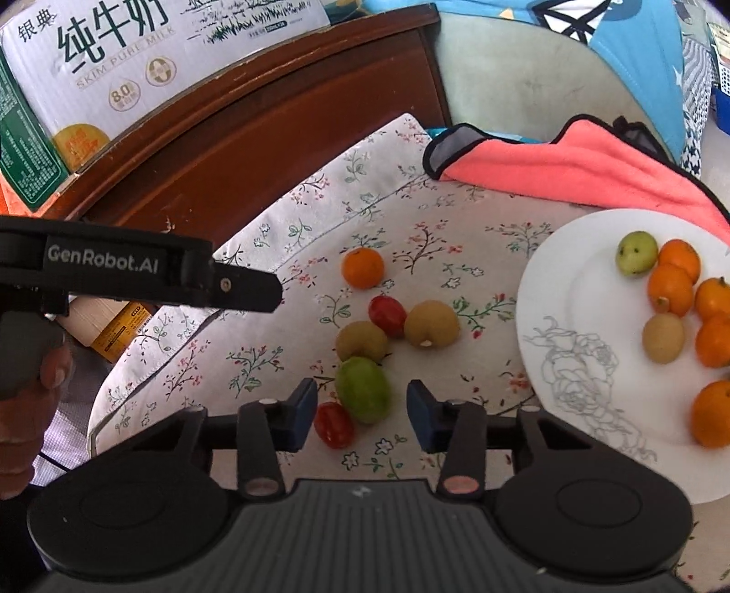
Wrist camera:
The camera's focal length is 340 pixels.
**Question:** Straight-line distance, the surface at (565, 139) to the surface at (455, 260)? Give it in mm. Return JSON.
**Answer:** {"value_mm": 179}

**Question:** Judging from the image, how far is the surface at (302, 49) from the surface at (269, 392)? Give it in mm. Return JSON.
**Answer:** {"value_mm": 298}

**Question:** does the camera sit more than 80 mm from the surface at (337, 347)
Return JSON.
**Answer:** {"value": true}

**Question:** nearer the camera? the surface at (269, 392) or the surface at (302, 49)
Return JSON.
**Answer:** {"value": "surface at (269, 392)"}

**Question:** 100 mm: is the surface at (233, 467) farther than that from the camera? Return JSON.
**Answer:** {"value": true}

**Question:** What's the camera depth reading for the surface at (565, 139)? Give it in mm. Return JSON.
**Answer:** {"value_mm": 248}

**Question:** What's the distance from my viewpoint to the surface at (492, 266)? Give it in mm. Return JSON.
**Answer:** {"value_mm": 215}

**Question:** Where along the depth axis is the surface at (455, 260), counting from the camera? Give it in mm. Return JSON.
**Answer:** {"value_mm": 229}

